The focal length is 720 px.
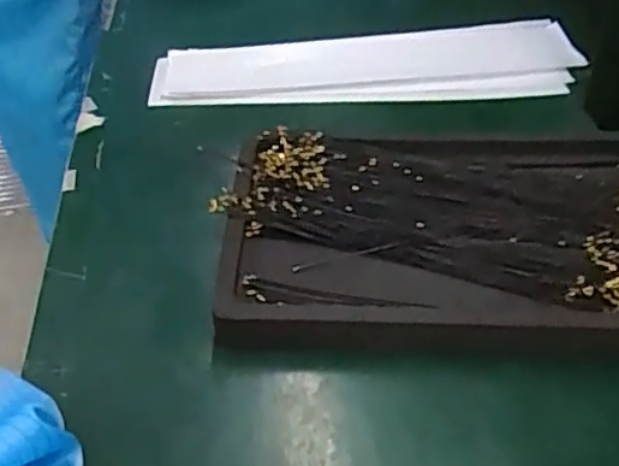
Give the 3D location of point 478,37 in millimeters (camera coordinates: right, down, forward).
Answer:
(131, -151, 548)

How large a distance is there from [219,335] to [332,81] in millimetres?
249

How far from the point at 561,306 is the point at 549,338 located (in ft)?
0.072

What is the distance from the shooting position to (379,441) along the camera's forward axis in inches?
12.71

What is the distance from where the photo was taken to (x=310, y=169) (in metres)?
0.425

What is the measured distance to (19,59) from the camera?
0.779 metres

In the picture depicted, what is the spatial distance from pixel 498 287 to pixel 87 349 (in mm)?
208

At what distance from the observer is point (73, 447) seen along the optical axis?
0.257 m

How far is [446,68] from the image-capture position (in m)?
0.523

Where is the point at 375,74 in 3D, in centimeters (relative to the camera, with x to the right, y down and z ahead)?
(4.9, -11.8, 53.0)

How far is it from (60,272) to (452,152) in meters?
0.237

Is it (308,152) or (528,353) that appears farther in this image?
(308,152)

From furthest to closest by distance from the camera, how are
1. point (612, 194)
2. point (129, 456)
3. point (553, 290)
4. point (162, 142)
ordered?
point (162, 142)
point (612, 194)
point (553, 290)
point (129, 456)

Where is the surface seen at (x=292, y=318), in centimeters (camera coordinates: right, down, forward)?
(-0.8, 4.0, 34.3)

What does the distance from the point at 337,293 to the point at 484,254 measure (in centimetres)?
8.2

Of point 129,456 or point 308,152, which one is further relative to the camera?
point 308,152

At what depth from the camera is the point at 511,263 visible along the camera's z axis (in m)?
0.371

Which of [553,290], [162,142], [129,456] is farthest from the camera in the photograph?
[162,142]

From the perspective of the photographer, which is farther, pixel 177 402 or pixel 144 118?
pixel 144 118

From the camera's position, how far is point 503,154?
0.431 metres

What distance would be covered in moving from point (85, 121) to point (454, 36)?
0.284m

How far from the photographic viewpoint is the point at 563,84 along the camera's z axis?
50.9cm

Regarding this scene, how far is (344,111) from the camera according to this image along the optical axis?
51.2 cm
